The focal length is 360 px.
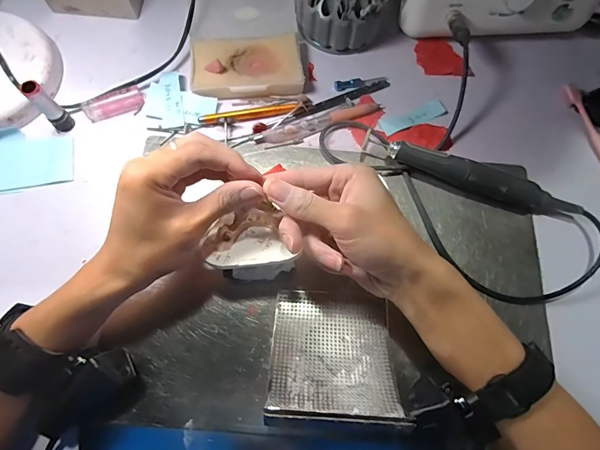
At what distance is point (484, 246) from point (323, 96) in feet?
0.747

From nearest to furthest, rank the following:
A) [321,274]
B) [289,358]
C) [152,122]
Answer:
[289,358] → [321,274] → [152,122]

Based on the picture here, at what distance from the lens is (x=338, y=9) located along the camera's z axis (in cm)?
37.5

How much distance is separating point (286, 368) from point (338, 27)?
1.116 feet

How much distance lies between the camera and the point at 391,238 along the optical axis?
24.0 centimetres

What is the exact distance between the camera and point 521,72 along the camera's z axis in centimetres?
41.2

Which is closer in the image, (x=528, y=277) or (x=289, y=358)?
(x=289, y=358)

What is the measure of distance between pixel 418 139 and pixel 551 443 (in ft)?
0.909

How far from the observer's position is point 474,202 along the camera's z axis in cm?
36.5

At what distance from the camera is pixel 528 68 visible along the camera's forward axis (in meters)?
0.413

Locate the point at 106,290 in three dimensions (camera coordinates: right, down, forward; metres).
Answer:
(-0.134, 0.045, 0.252)

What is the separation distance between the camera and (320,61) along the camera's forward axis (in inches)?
16.45

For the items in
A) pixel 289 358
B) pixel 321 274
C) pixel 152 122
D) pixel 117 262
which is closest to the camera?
pixel 117 262

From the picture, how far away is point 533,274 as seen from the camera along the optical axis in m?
0.343

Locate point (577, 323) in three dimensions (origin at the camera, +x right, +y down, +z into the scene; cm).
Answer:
(25.3, 9.0, 33.3)

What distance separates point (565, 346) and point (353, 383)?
20.5 cm

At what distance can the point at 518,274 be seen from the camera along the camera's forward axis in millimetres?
343

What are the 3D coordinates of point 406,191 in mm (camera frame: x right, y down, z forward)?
(106, -34, 364)

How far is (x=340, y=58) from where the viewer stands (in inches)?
16.55

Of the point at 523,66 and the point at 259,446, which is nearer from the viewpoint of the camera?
the point at 259,446

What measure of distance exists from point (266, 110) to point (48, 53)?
23.5 cm

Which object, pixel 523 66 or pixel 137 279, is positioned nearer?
pixel 137 279

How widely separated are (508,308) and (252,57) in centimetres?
37.0
